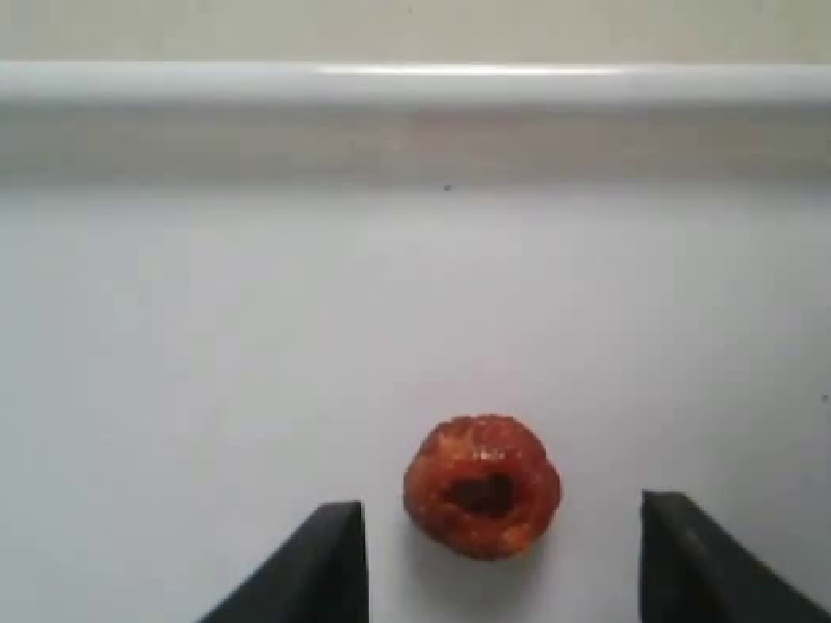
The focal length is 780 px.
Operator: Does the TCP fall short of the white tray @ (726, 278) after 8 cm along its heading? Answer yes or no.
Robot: No.
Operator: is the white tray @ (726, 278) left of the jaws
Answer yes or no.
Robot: No.
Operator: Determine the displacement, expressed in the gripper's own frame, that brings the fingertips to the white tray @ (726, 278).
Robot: Right: 4.3 cm, up: 3.2 cm, forward: 4.4 cm.
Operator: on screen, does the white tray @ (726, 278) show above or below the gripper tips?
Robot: Above.
